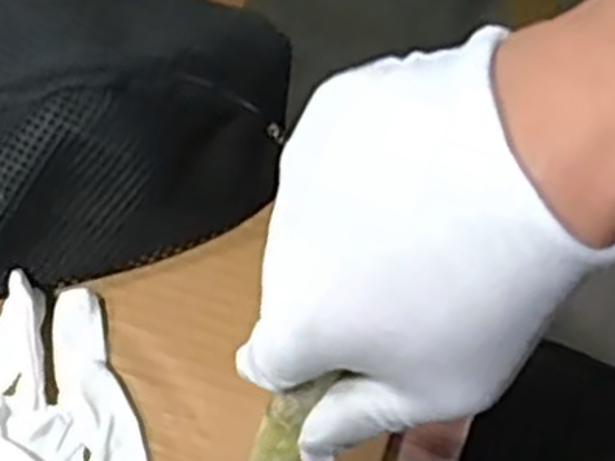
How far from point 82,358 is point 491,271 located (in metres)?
0.215

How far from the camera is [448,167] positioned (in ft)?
0.864

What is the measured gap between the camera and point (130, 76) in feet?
1.305

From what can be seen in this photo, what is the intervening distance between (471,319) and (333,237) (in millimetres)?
42

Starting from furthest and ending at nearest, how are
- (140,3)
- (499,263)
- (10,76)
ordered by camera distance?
(140,3), (10,76), (499,263)

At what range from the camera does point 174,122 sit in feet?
1.352

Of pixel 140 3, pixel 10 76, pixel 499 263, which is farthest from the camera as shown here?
pixel 140 3

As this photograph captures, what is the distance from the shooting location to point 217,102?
0.414 metres

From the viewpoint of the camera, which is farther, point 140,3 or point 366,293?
point 140,3

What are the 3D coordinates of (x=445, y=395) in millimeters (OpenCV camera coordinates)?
(38, 46, 283)

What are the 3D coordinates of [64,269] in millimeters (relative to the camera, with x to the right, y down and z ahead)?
(-106, 17, 432)

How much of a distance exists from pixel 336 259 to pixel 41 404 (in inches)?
7.51

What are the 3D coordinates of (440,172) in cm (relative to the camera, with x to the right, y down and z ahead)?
(3.4, -1.5, 26.4)

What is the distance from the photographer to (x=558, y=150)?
10.22 inches

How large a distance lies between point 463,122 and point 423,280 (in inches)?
1.63

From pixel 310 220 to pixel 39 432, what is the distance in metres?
0.185

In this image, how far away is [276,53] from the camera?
1.464 feet

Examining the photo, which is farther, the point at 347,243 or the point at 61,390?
the point at 61,390

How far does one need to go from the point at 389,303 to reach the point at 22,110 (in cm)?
20.7

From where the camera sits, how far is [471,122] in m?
0.262

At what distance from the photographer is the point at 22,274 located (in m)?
0.413

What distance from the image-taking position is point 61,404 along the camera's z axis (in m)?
0.405
